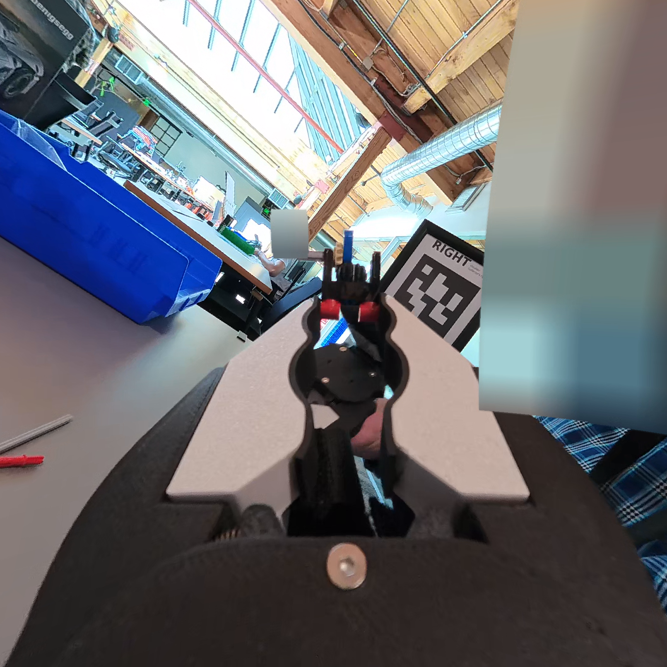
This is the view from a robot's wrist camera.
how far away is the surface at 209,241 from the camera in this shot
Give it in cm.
159.6 centimeters
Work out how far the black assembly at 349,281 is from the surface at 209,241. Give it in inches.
64.0 inches
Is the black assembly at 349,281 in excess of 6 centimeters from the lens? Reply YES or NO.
YES
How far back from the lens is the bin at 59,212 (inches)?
14.7 inches
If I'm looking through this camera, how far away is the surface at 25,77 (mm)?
478 millimeters
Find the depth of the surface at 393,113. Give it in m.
3.803 meters
